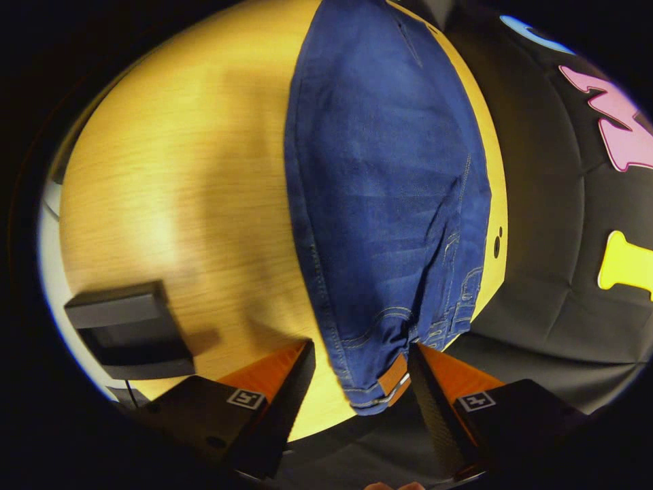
the jeans located at (386, 169) camera range (cm) = 14
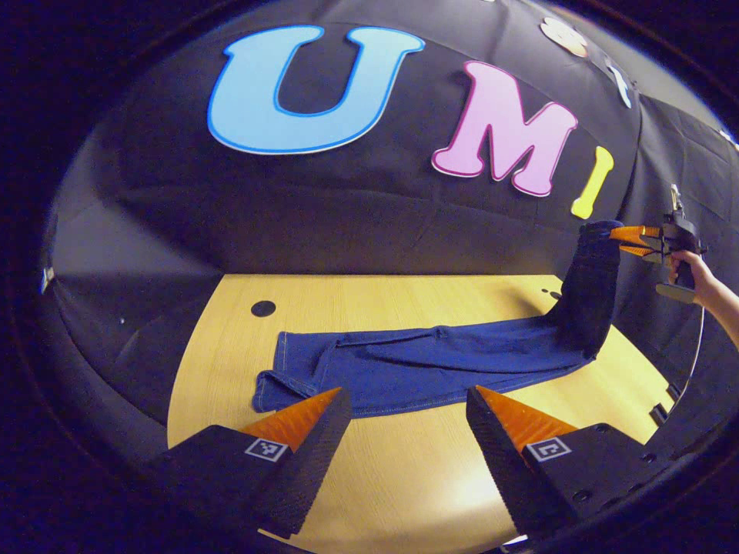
the jeans located at (441, 362) camera range (cm) = 39
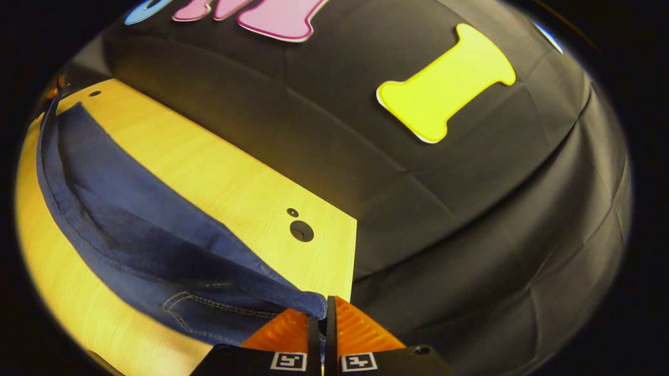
pixel (389, 81) camera range (cm) = 30
